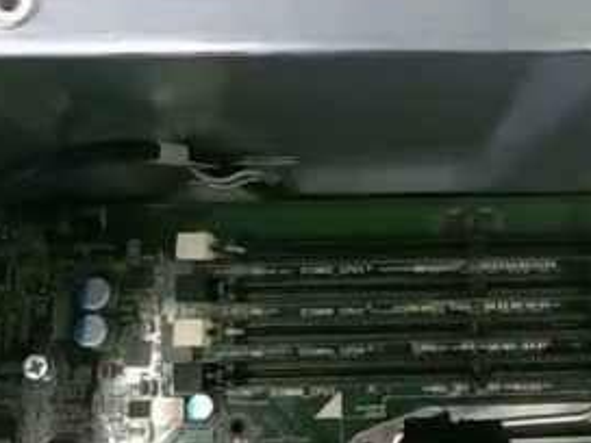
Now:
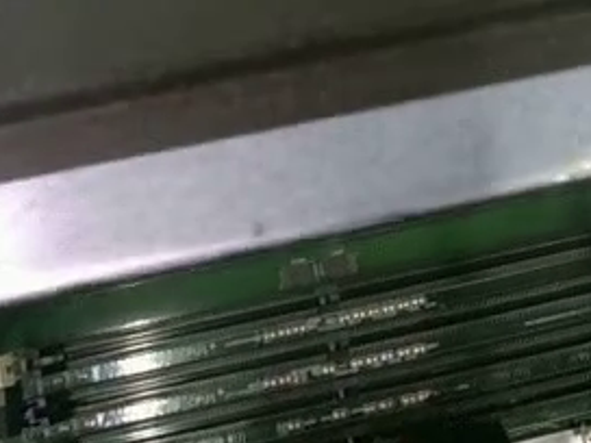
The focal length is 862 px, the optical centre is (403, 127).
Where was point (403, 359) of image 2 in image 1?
[529, 310]
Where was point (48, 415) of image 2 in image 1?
[233, 293]
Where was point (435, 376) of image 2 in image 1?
[554, 329]
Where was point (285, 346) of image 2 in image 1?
[432, 279]
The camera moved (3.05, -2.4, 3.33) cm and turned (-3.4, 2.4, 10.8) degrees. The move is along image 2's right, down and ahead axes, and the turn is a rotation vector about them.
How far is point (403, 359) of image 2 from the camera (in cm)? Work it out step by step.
Same point in image 1: (529, 310)
Lens distortion: small
Corrected for the turn = (529, 310) rotated by (3.4, -2.4, -10.8) degrees = (518, 234)
Parallax in y = 234 − 359 = -125 px
Pixels from centre = 234 − 127 = 107 px
Depth = (focal length × move down − pixels from centre × move ahead) ÷ parallax = (862 × (-2.4) − 107 × 3.33) ÷ (-125) = (-2068.8 − 356.31) ÷ (-125) = -2425.11 ÷ (-125) = 19.4 cm
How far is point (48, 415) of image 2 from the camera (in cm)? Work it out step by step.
Same point in image 1: (233, 293)
Lens distortion: small
Corrected for the turn = (233, 293) rotated by (3.4, -2.4, -10.8) degrees = (227, 274)
Parallax in x = 227 − 48 = 179 px
Pixels from centre = 227 − 403 = -176 px
Depth = (focal length × move right − pixels from centre × move ahead) ÷ parallax = (862 × 3.05 − (-176) × 3.33) ÷ 179 = (2629.1 − (-586.08)) ÷ 179 = 3215.18 ÷ 179 = 18.0 cm
